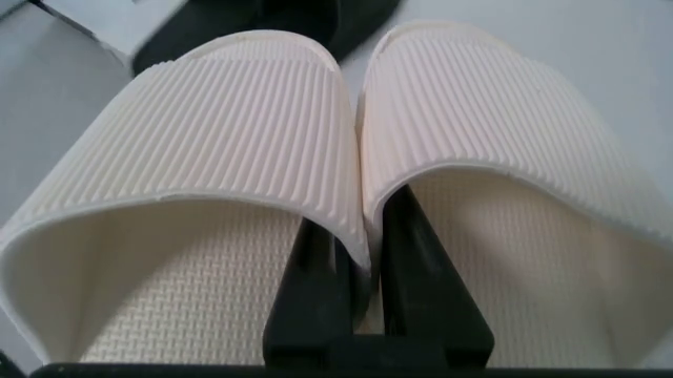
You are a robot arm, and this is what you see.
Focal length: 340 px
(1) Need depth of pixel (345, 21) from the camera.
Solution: 14.0 in
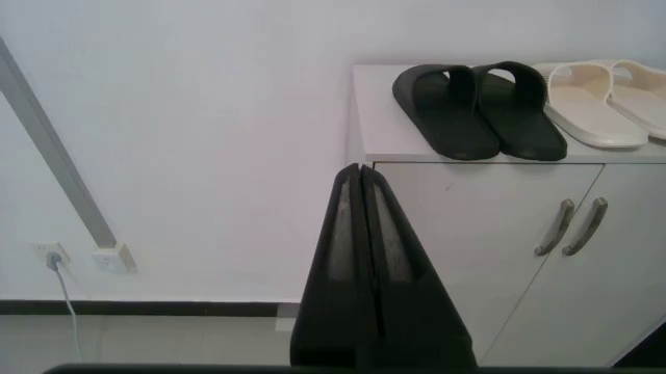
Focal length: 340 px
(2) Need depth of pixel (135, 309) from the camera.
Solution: 35.3 in
